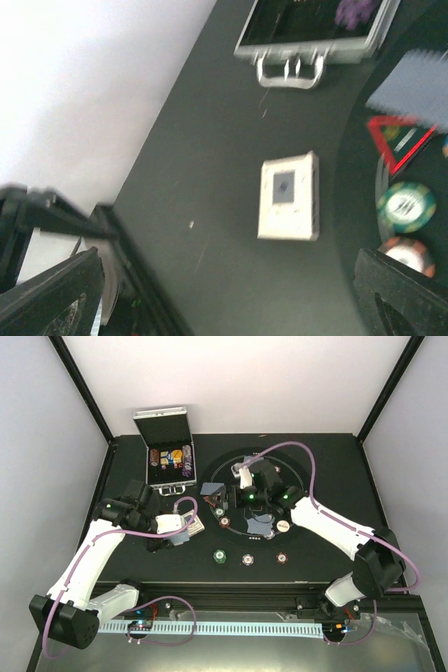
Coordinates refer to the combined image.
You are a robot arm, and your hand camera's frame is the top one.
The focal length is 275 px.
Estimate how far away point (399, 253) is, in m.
0.220
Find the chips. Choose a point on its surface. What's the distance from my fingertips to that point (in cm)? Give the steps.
Where the fingertips would meet: at (229, 264), depth ~ 9.6 cm
Chips: at (406, 207), depth ~ 23.2 cm
Ahead = object depth - fingertip depth = 23.2 - 9.6 = 13.6 cm
Right of the fingertips ~ 15.6 cm
Down from the fingertips ~ -0.1 cm
Total distance = sqrt(ahead**2 + right**2 + down**2) = sqrt(13.6**2 + 15.6**2 + (-0.1)**2) = 20.7 cm
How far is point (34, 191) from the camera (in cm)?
22.5
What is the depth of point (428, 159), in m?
0.241
